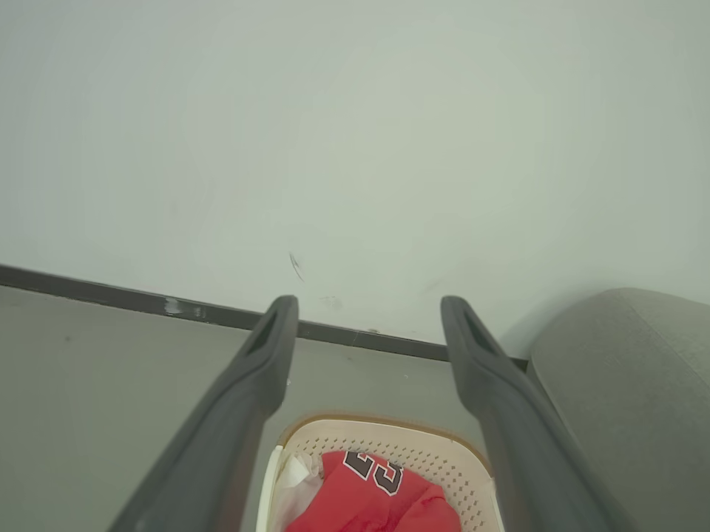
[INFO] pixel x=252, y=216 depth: 572 millimetres
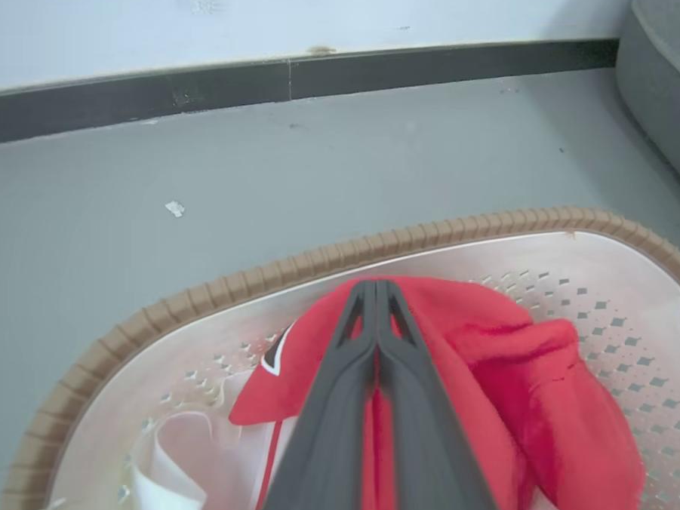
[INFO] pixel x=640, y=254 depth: 158 millimetres
